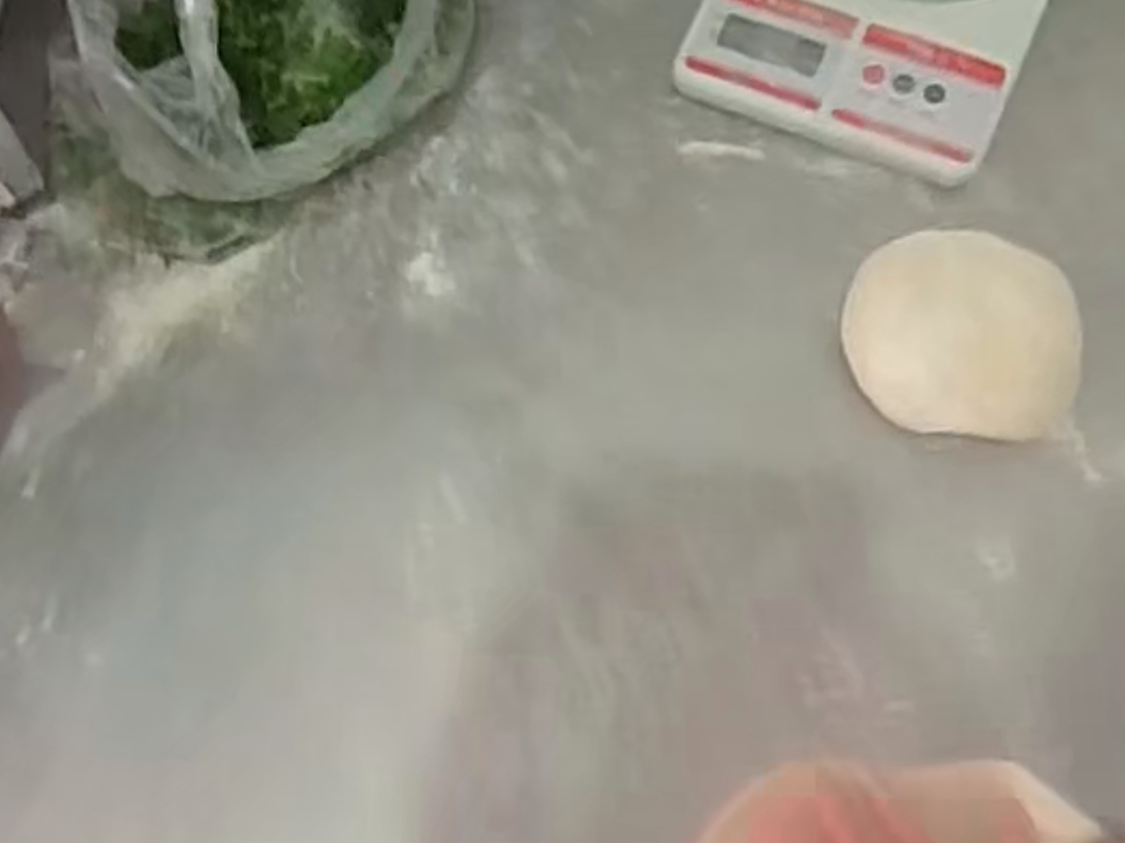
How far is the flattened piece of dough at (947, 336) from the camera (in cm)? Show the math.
Edge pixels: (839, 337), (1084, 337)
Real size ≈ 10.7 cm
Apparent size = 1084 − 839 = 245 px
Focal length ≈ 1210 px
Depth = focal length × real size / apparent size = 1210 × 10.7 / 245 = 52.8 cm
